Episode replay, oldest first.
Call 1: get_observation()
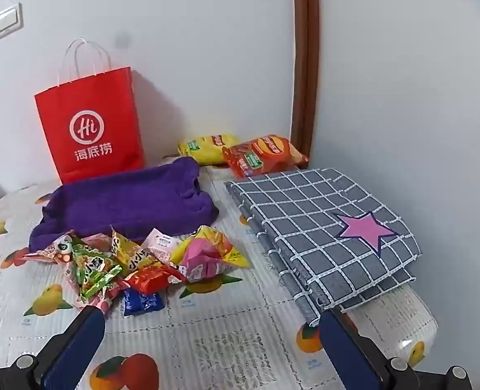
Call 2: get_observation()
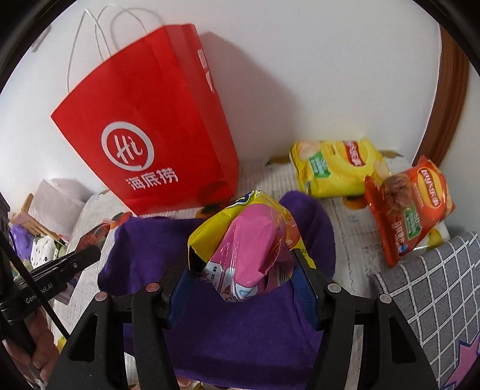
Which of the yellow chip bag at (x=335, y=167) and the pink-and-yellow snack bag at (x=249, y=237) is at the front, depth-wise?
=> pink-and-yellow snack bag
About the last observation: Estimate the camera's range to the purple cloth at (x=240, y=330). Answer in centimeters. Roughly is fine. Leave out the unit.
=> 18
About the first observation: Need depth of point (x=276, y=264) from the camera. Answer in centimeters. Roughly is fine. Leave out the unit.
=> 34
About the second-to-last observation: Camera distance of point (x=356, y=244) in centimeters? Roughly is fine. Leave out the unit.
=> 35
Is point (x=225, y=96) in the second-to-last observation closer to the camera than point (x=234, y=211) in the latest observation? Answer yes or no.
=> No.
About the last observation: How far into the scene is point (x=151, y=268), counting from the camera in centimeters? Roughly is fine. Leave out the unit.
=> 25
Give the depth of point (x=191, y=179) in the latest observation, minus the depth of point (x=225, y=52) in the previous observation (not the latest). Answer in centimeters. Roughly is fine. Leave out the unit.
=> -36
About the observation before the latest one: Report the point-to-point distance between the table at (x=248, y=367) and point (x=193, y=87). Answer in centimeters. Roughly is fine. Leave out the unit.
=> 65
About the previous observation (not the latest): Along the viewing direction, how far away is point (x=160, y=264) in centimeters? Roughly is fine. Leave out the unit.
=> 34
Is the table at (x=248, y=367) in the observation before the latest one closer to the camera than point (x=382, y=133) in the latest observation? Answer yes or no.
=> Yes.
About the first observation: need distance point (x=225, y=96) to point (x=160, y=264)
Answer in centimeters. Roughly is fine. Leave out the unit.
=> 52
